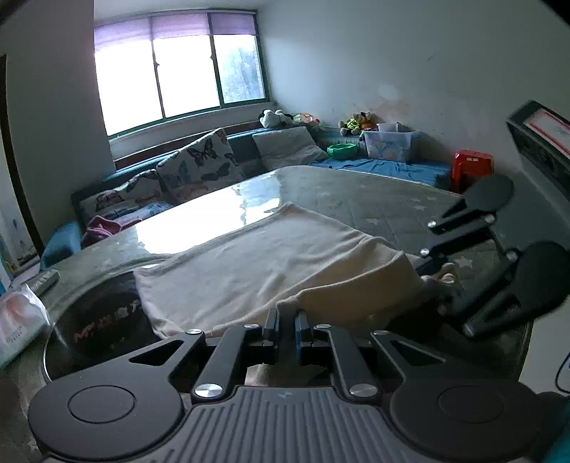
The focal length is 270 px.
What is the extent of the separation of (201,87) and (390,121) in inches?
77.08

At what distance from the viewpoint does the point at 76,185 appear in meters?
1.377

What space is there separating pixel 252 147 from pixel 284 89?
1.163 m

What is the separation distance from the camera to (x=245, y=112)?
2.684m

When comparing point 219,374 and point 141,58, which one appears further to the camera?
point 141,58

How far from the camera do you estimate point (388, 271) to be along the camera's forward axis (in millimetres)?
176

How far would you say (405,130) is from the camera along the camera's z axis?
1.846m

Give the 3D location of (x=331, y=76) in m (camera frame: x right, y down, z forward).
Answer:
(0.428, -1.677, 2.131)

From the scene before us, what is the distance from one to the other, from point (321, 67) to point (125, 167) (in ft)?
6.603

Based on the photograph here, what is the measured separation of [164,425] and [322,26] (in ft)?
9.425

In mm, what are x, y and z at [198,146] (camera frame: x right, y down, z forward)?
(-636, -747, 1741)

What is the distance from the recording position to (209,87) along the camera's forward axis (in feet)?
7.918

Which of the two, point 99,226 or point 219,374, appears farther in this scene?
point 99,226

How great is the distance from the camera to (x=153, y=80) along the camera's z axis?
200.8cm

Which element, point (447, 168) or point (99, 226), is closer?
point (99, 226)

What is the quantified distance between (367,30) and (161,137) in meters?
2.145

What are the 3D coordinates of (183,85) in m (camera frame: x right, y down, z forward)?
(-1.081, -1.727, 2.232)

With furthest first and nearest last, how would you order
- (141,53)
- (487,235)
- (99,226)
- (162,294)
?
(141,53), (99,226), (162,294), (487,235)

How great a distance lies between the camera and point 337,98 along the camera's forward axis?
2.215 m

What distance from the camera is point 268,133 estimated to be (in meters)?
2.087

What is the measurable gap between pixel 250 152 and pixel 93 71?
1479 millimetres

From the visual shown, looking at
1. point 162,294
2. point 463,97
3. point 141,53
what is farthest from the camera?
point 141,53

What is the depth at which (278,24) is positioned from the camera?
7.114 ft
